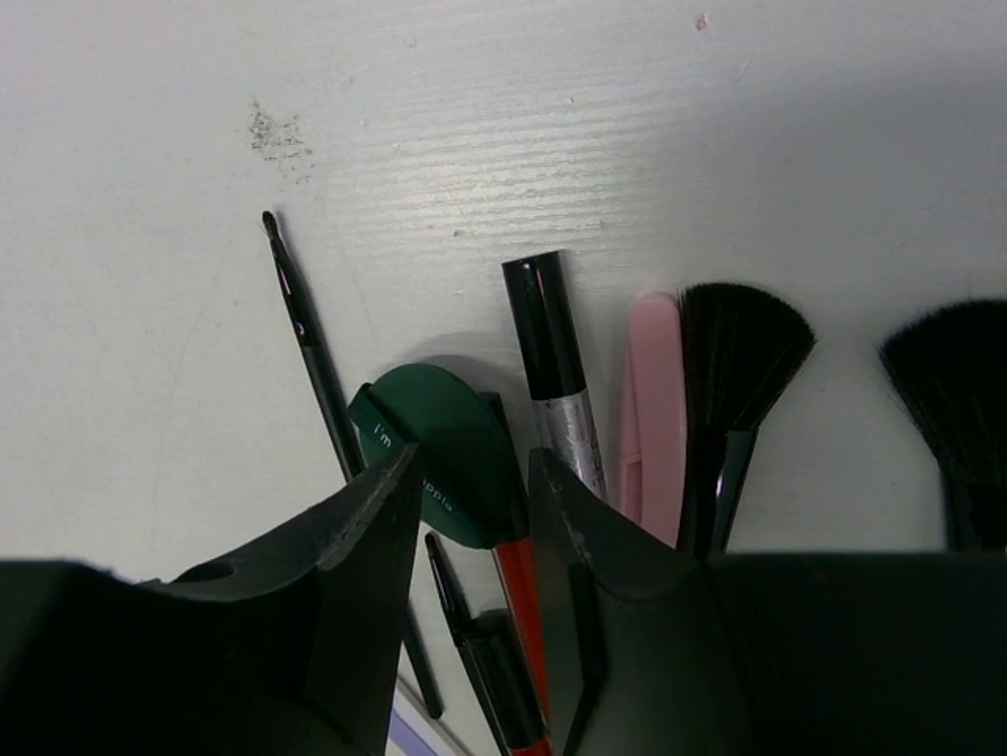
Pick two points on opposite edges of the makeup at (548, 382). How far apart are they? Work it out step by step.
True size ≈ 1.4 cm
Endpoints: (528, 386), (584, 375)
Apparent size = √((584 - 528)² + (386 - 375)²) = 57 px
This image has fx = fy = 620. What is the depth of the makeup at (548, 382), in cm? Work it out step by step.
Distance from the camera = focal length · true size / apparent size = 620 · 1.4 / 57 = 15.2 cm
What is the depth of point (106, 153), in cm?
17.3
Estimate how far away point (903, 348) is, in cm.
13.1
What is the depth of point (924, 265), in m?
0.128
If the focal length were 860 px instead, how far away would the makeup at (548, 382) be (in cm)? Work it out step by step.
Distance from the camera = focal length · true size / apparent size = 860 · 1.4 / 57 = 21.1 cm
